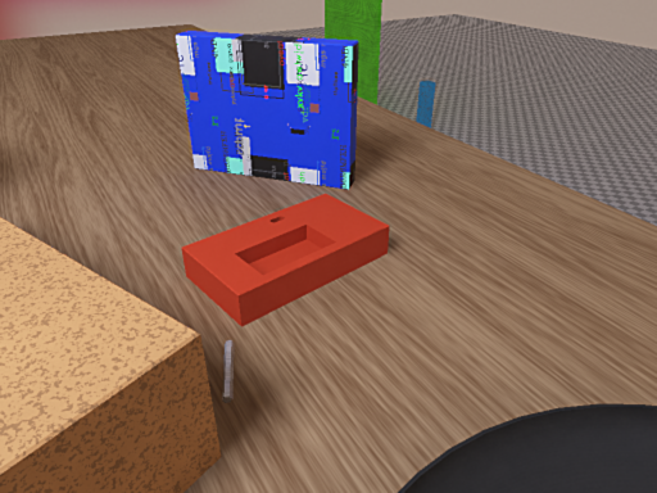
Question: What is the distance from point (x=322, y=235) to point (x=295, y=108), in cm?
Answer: 11

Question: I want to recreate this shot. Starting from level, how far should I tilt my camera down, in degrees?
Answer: 32

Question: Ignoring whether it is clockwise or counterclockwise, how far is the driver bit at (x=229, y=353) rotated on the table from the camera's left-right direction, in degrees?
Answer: 82

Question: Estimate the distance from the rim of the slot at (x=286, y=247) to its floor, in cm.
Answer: 1

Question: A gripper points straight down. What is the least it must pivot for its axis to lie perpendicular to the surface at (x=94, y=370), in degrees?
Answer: 0

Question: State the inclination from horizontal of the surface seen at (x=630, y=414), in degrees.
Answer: 77

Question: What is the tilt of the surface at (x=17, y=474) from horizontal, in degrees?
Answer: 90

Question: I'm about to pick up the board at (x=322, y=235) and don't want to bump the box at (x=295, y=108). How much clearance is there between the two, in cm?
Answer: 4

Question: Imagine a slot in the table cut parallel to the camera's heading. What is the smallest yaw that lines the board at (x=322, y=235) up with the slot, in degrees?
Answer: 49

